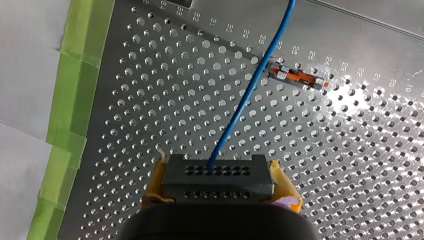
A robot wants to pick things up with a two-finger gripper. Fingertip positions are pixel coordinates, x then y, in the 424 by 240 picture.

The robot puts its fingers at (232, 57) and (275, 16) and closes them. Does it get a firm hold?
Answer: No

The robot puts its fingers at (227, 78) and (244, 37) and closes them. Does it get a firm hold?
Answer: No

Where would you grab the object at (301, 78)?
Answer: [[284, 94], [299, 53]]

